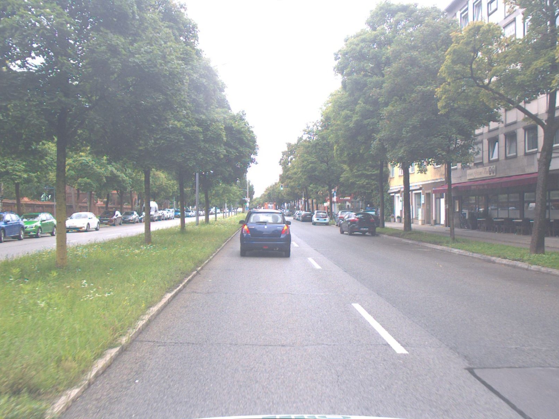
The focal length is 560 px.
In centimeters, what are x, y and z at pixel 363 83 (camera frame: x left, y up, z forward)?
(-467, 664, 3118)

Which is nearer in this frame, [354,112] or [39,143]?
[39,143]

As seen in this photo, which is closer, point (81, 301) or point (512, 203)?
point (81, 301)

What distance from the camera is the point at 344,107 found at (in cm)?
3352

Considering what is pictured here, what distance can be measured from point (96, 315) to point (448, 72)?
15.0m

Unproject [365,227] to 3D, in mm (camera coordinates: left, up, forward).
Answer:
(-5432, -1070, 35549)

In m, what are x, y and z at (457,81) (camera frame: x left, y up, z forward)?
(-6.41, 4.42, 20.36)

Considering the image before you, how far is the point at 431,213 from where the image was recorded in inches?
1841

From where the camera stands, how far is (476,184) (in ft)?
116

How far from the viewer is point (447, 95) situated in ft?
63.0

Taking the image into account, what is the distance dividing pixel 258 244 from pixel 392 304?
8.72 m

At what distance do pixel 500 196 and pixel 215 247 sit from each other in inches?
860

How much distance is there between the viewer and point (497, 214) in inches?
1324

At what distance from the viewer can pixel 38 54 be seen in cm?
1095

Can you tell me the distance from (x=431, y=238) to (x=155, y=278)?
62.4 feet

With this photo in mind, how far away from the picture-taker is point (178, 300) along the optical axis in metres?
9.43

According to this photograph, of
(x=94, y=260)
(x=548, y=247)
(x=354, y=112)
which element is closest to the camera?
(x=94, y=260)

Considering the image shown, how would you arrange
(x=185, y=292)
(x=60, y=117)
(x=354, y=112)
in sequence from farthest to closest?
(x=354, y=112) > (x=60, y=117) > (x=185, y=292)

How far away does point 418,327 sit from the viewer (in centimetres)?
750

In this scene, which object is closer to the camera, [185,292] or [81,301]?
[81,301]

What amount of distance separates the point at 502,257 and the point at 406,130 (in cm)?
818

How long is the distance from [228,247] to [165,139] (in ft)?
18.3

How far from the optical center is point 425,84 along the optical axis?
78.1 ft
